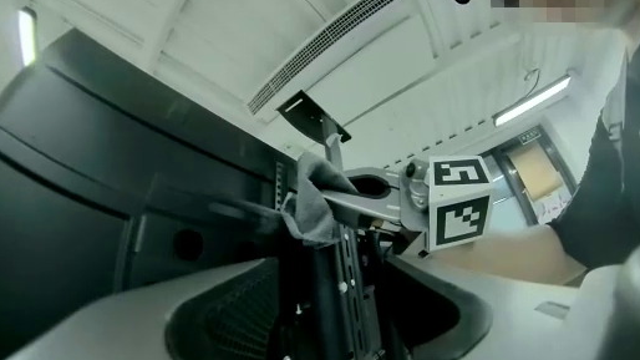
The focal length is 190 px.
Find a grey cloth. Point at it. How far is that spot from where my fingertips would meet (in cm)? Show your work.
Where the fingertips would meet: at (345, 254), depth: about 11.0 cm
Grey cloth: at (306, 214), depth: about 18.1 cm
Forward = object depth - fingertip depth = 18.1 - 11.0 = 7.1 cm
Right of the fingertips: about -3.3 cm
Down from the fingertips: about -0.7 cm
Total distance = sqrt(forward^2 + right^2 + down^2) = sqrt(7.1^2 + (-3.3)^2 + (-0.7)^2) = 7.9 cm
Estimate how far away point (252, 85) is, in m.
1.568
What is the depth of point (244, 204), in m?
0.232
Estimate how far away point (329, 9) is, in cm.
111.5
